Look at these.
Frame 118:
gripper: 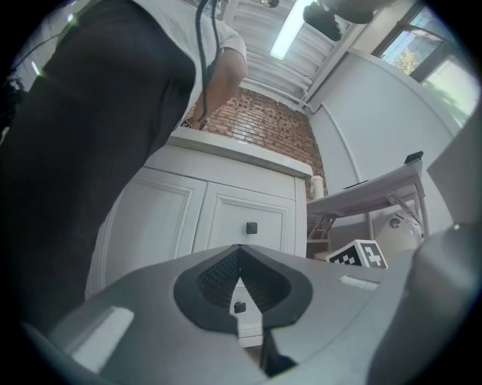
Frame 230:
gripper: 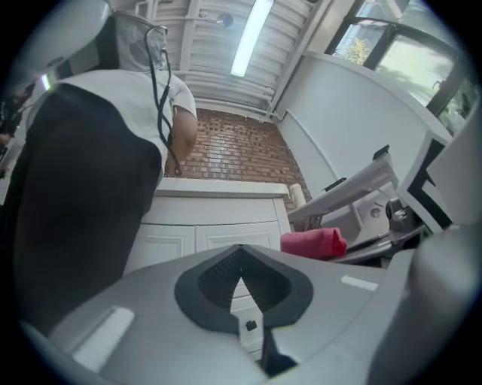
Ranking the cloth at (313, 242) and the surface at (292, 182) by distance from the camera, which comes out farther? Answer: surface at (292, 182)
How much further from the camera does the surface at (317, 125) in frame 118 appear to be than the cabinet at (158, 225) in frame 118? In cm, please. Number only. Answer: 119.5
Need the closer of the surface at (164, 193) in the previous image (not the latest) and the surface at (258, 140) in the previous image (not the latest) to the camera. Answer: surface at (164, 193) in the previous image (not the latest)
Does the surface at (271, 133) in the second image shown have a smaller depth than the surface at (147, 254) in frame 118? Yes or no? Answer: no
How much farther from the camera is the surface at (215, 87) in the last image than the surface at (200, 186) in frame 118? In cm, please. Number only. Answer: 115.9
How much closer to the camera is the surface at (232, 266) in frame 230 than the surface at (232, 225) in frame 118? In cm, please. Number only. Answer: 20.2
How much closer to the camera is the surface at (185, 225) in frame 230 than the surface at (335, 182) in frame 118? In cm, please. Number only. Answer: 75.3
